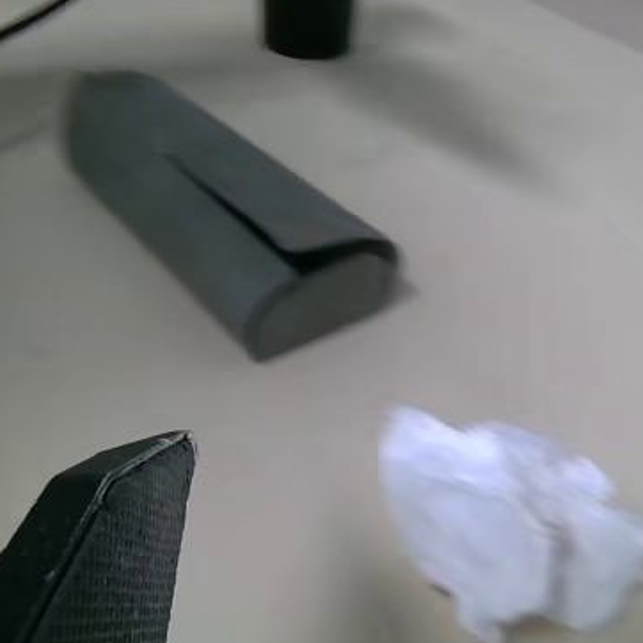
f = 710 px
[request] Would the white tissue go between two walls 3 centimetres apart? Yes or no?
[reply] No
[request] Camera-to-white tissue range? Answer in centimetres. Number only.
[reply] 16.5
